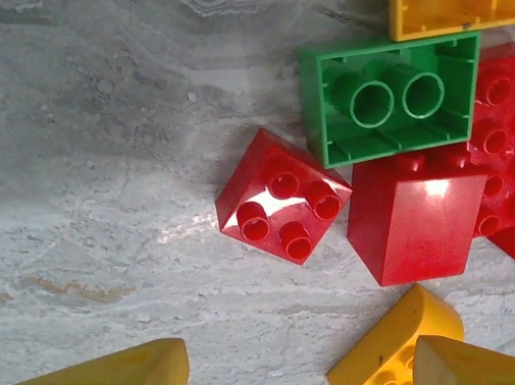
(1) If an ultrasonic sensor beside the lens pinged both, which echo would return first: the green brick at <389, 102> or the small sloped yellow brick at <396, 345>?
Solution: the green brick
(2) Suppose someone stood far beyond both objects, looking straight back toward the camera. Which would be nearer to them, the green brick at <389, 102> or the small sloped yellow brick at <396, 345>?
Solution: the small sloped yellow brick
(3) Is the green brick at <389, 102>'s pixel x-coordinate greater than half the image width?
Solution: yes
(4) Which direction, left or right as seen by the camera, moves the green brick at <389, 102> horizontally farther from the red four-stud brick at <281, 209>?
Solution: right
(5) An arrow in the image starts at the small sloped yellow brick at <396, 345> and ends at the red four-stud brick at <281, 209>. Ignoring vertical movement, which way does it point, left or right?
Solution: left
